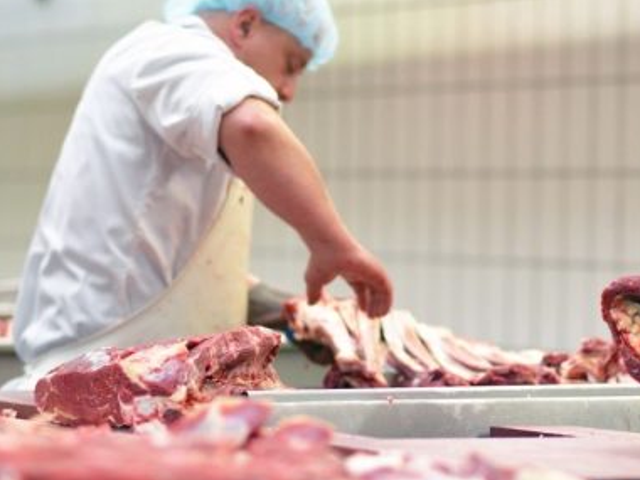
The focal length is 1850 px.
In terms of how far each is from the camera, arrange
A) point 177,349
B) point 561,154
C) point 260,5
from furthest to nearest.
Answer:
1. point 561,154
2. point 260,5
3. point 177,349

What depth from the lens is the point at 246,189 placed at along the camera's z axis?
4.62 m

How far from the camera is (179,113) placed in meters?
4.22

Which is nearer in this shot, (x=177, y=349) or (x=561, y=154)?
(x=177, y=349)

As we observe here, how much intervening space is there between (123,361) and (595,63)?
15.8 ft

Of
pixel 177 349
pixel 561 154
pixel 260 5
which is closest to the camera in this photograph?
pixel 177 349

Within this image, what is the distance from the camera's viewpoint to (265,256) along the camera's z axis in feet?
30.2

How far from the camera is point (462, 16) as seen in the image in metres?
8.34

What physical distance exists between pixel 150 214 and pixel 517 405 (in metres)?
1.33

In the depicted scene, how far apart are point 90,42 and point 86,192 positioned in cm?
567

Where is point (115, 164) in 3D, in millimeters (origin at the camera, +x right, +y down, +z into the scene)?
(-491, -182, 4441)

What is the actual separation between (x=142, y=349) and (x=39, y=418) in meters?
0.23

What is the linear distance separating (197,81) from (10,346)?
108 cm

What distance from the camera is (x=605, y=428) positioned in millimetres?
3489

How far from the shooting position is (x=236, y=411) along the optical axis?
2.22m

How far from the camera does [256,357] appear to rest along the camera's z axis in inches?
134

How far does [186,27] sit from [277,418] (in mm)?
1688

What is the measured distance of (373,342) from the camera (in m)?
4.42

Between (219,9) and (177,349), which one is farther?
(219,9)

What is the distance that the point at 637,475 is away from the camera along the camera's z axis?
240cm

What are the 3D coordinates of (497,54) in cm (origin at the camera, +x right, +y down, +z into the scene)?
(78, -81, 815)

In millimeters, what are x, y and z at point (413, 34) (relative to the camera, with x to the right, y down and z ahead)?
(431, -948, 8553)

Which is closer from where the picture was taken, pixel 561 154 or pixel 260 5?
pixel 260 5
